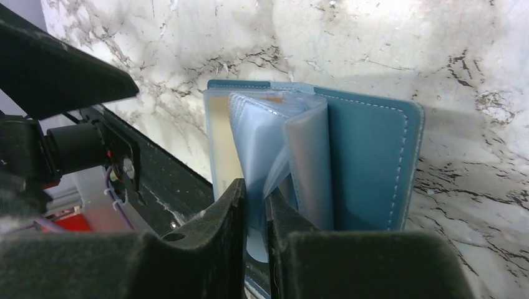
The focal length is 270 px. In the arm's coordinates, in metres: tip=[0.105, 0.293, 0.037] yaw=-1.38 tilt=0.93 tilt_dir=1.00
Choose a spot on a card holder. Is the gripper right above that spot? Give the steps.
Card holder: pixel (375, 124)
Where the gripper would land: (287, 172)
Offset right in the picture ≈ 0.056 m
Offset up in the picture ≈ 0.039 m
Picture right, in the arm's axes = (cos(yaw), sin(yaw)) = (cos(-1.38), sin(-1.38)) = (0.190, -0.982)
Picture up, in the arm's axes = (-sin(yaw), cos(yaw)) = (0.982, 0.190)
Move = offset right × picture right + offset up × picture up = 0.056 × (0.190, -0.982) + 0.039 × (0.982, 0.190) = (0.049, -0.048) m
New position = tip + move = (0.105, 0.293) + (0.049, -0.048) = (0.154, 0.245) m
Length of the move = √(0.049² + (-0.048)²) = 0.069 m
Lined up (within 0.02 m)? 0.069 ≥ 0.02, so no
